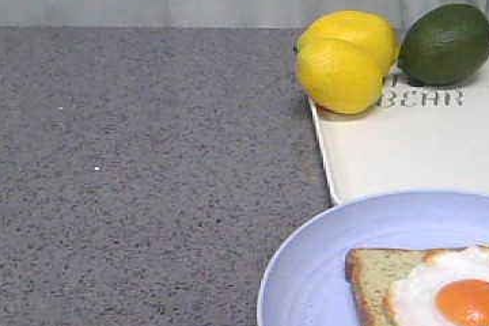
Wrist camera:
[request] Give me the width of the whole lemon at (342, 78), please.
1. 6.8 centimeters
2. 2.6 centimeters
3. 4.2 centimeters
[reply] 1
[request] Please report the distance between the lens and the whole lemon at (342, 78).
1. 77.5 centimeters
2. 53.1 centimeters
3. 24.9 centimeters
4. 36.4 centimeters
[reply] 2
